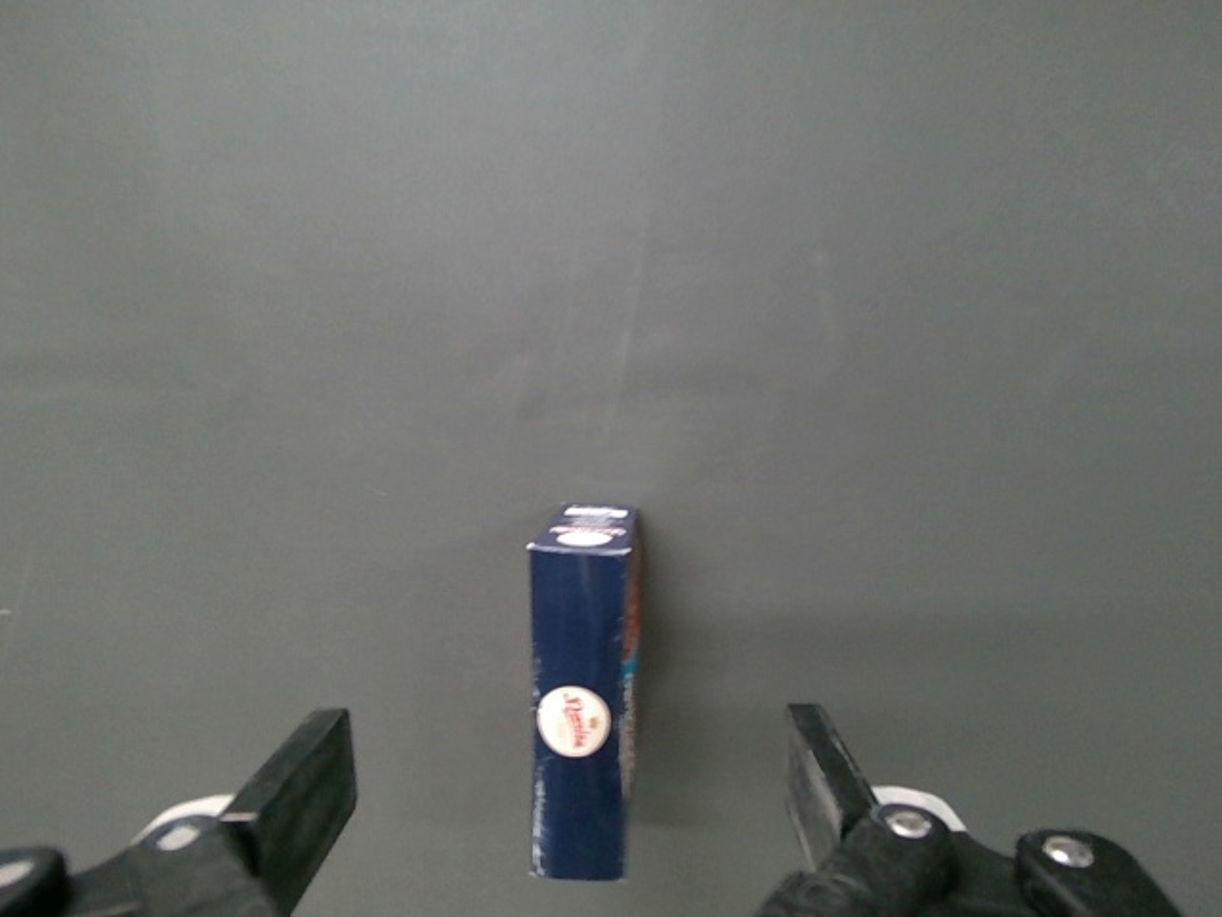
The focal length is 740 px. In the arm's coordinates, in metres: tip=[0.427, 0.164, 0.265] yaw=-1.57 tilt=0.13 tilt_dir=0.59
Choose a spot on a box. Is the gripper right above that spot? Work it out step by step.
Box: at (587, 553)
Where the gripper would land: (606, 586)
Error right in the picture ≈ -0.008 m
Error up in the picture ≈ 0.013 m
Picture right, in the arm's axes = (cos(yaw), sin(yaw)) = (cos(-1.57), sin(-1.57)) = (0.001, -1.000)
Picture up, in the arm's axes = (-sin(yaw), cos(yaw)) = (1.000, 0.001)
Move = error right × picture right + error up × picture up = -0.008 × (0.001, -1.000) + 0.013 × (1.000, 0.001) = (0.013, 0.008) m
Goal = tip + move = (0.427, 0.164) + (0.013, 0.008) = (0.440, 0.172) m
Distance to move = √(0.013² + 0.008²) = 0.015 m
Lined up (within 0.02 m)? 0.015 < 0.02, so yes
